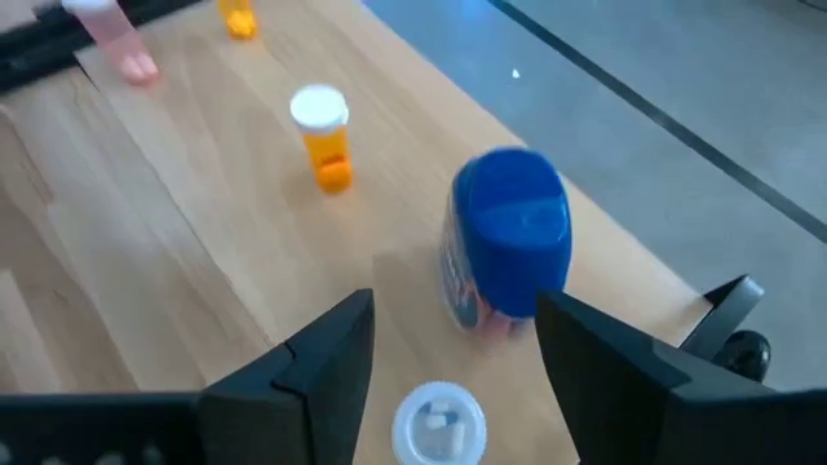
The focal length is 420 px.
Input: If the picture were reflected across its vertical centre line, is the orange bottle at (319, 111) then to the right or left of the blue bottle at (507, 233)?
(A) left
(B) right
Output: B
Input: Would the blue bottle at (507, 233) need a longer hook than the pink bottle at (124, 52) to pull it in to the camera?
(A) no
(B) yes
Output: A
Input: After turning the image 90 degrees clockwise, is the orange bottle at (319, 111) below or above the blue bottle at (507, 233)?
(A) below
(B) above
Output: B
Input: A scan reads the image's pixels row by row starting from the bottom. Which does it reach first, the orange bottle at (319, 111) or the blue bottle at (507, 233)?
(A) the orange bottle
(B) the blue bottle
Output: B
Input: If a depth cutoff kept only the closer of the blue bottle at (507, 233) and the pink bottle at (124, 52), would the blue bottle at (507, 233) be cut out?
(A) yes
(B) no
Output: B
